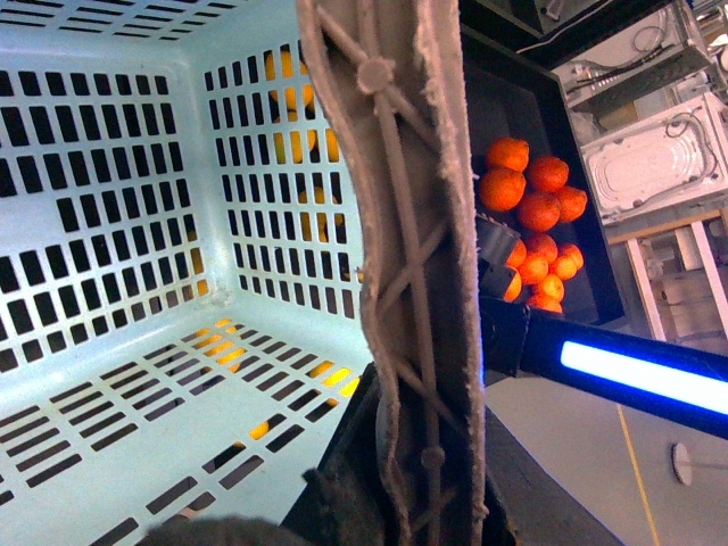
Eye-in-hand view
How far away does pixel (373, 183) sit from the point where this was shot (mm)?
67 mm.
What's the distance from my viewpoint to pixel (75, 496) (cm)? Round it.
22 cm.
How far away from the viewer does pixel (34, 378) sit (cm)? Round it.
28 cm.
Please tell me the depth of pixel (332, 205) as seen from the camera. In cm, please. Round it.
28 cm.
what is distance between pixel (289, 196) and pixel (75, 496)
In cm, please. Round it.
20 cm.
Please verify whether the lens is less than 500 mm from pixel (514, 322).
Yep.
